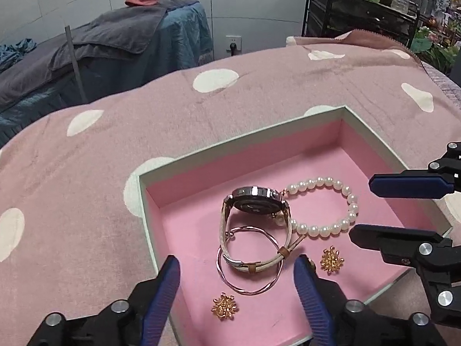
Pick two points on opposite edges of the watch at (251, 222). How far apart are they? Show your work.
Real span ≈ 6.1 cm
Edge pixels: (234, 190), (274, 265)
Span in the image = √((274 - 234)² + (265 - 190)²) = 85 px
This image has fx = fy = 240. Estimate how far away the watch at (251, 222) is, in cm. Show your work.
Depth = focal length · real span / span in the image = 240 · 6.1 / 85 = 17.2 cm
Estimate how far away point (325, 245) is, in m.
0.182
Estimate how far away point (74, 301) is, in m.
0.151
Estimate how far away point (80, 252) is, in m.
0.178
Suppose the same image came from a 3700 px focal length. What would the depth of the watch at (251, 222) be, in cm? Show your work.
Depth = focal length · real span / span in the image = 3700 · 6.1 / 85 = 265.5 cm
